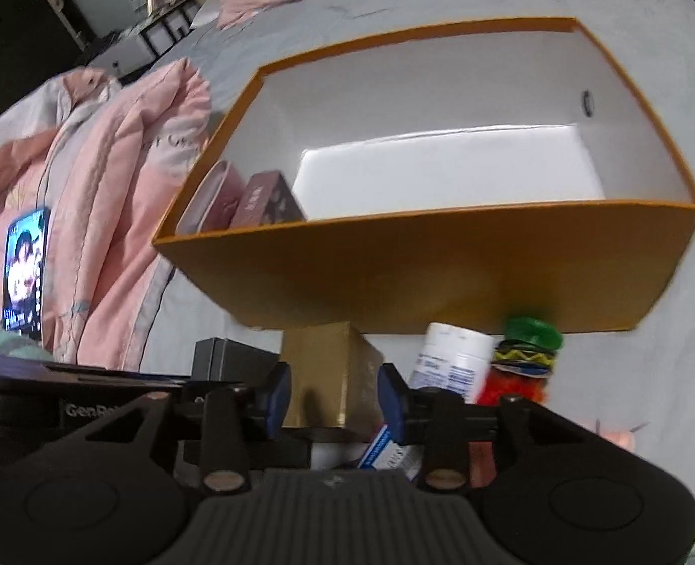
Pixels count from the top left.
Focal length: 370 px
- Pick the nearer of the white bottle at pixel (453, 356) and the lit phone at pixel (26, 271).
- The white bottle is the nearer one.
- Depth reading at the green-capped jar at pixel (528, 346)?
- Its depth is about 187 millimeters.
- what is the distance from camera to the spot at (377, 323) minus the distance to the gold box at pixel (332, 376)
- Close to 54 millimeters.
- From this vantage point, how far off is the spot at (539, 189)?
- Depth: 276 millimeters.
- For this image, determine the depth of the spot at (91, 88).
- That's 427 millimeters.
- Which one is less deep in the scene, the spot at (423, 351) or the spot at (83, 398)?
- That would be the spot at (83, 398).
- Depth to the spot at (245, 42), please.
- Roughly 778 millimeters from the viewpoint.
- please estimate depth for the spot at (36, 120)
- About 361 millimeters from the camera.
